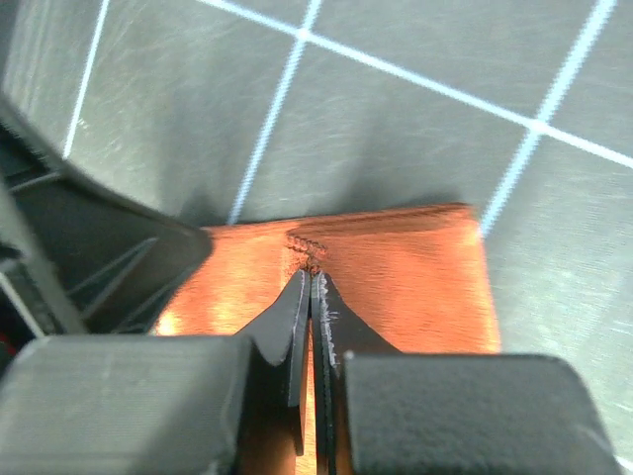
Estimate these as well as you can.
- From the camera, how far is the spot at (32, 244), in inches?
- The spot at (32, 244) sits about 4 inches away.
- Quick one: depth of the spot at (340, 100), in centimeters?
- That's 17 centimeters.
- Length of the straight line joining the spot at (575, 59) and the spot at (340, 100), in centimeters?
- It comes to 9 centimeters.
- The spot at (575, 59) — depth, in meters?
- About 0.14 meters from the camera.
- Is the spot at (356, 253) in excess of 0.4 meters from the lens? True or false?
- False.
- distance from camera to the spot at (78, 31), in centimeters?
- About 20 centimeters from the camera.
